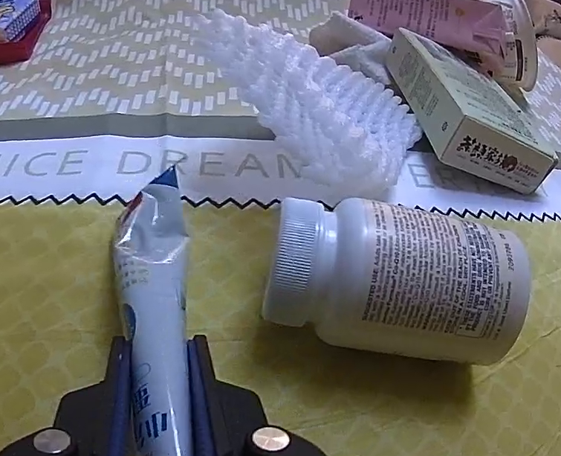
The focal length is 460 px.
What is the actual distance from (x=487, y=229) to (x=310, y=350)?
0.230 ft

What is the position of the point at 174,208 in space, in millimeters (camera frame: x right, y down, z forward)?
(-34, -6, 145)

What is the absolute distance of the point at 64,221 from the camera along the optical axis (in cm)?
16.9

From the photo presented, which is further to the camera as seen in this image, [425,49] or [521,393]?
[425,49]

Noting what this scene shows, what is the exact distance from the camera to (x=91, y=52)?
28.7 centimetres

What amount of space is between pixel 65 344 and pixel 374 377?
101 mm

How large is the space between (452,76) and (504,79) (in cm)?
10.2

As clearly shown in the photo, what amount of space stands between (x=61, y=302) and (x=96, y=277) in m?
0.016

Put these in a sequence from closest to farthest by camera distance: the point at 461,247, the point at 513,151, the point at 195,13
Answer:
the point at 461,247 → the point at 513,151 → the point at 195,13

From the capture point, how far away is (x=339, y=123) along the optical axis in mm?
161

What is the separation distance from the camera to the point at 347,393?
13.8cm

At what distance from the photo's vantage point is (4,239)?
6.18 inches

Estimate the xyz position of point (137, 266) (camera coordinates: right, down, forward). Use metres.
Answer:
(-0.040, 0.011, 0.126)

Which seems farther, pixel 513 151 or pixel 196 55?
pixel 196 55

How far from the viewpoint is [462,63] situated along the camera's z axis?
0.900 feet

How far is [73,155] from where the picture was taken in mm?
201

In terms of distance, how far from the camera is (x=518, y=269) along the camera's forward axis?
0.127m

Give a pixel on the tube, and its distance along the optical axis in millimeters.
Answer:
(154,289), 120 millimeters
